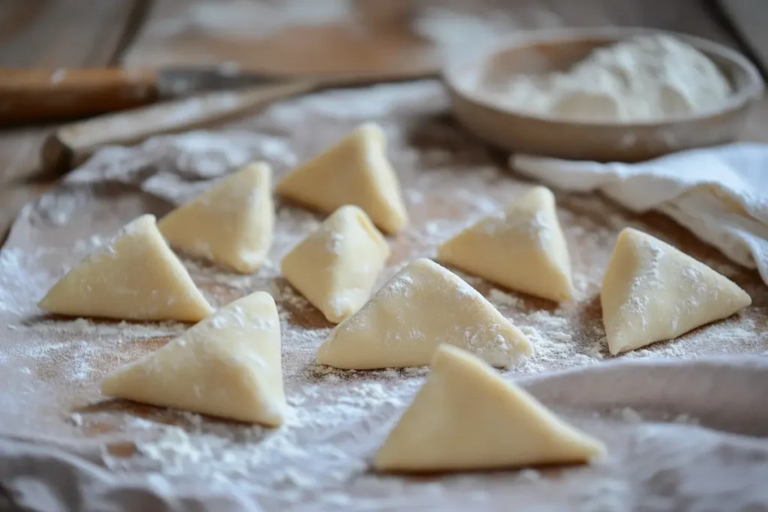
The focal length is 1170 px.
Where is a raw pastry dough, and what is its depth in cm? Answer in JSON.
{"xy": [478, 423], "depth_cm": 44.7}
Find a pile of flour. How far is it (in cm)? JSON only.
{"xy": [626, 84], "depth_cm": 65.7}
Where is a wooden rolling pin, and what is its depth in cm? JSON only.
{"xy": [184, 109], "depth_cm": 68.5}
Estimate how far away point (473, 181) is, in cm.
63.5
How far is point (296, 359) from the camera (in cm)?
50.5
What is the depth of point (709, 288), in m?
0.52
